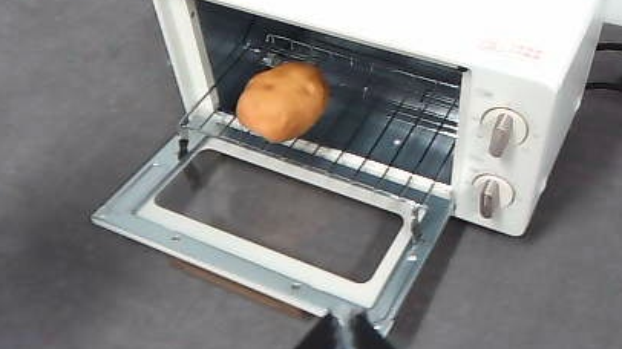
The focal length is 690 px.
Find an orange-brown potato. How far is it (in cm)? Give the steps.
Position in the image: (284, 98)
Edge pixels: (263, 137), (304, 63)
Size in pixels = √((304 - 263)² + (137 - 63)²) = 85 px
True size ≈ 7.5 cm
Distance = focal length · true size / size in pixels = 690 · 7.5 / 85 = 60.9 cm
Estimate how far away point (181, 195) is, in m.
0.70
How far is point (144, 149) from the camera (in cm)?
74.8
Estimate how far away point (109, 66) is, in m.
0.84
